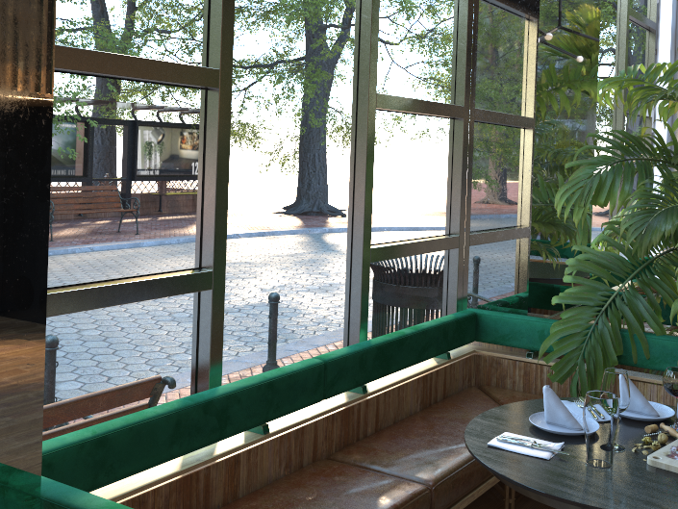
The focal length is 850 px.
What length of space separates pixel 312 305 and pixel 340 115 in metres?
0.82

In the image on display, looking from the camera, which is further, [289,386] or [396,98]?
[396,98]

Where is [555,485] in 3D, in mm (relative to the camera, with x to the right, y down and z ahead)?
(603, 637, 2426)

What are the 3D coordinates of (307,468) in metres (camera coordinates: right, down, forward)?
(-0.11, 0.79, 3.30)

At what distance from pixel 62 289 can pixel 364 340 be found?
1658 mm

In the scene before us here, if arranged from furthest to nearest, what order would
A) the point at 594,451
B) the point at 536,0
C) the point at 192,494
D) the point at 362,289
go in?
the point at 536,0, the point at 362,289, the point at 192,494, the point at 594,451

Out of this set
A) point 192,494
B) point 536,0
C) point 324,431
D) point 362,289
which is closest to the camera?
point 192,494

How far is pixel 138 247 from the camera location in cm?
280

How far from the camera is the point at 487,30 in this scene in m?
4.48

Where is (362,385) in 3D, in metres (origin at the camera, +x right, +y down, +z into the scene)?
(0.10, 0.54, 3.64)

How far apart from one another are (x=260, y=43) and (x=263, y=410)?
1342 mm

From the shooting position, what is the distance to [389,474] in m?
3.29

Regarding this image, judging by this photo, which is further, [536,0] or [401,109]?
[536,0]

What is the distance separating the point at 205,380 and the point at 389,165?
4.84 feet

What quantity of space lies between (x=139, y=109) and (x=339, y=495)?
1.48 m

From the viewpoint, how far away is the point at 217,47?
115 inches

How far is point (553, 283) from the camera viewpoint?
4.79 m

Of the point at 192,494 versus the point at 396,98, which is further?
the point at 396,98

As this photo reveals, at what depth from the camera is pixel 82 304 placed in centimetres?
257

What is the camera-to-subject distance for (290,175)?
3.42m

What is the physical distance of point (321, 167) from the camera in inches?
141

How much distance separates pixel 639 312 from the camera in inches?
165

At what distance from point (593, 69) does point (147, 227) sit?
10.9 ft
